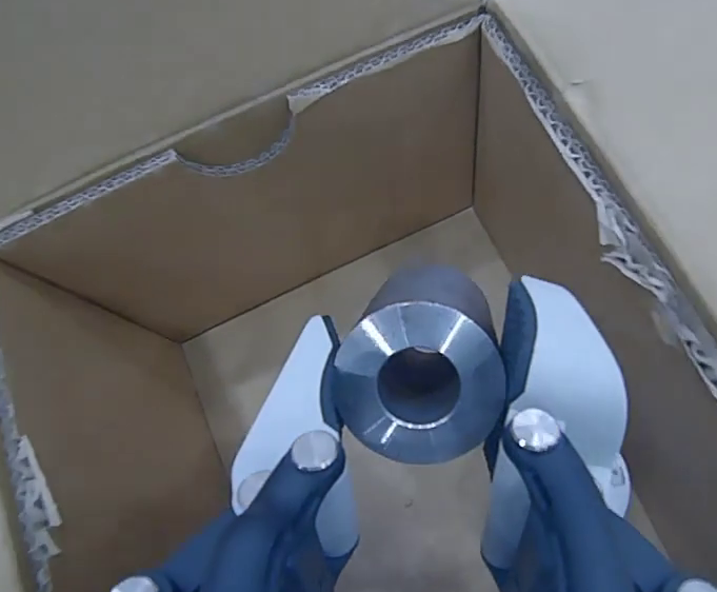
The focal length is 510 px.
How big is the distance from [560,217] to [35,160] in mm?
209

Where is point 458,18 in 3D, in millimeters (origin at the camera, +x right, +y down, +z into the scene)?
(41, -116, 208)

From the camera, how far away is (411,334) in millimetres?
101

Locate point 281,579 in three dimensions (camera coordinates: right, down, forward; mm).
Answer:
(-11, 41, 75)

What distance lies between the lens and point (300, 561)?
8.1 centimetres

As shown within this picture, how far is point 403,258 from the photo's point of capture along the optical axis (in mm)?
342

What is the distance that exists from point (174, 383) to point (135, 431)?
0.06 metres

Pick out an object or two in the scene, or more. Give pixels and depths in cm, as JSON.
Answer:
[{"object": "metal cylinder", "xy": [455, 417], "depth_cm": 10.2}]

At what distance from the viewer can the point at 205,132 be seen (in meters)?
0.21

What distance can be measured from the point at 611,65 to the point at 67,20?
0.628 feet

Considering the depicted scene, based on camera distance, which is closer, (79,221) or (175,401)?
(79,221)

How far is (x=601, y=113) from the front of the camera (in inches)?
6.97

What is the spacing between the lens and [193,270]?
287 millimetres

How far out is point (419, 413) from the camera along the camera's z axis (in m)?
0.10

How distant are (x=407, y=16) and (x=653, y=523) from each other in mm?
291

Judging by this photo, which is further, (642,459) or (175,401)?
(175,401)

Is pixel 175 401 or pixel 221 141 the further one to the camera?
pixel 175 401

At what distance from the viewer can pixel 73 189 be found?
21.7 cm
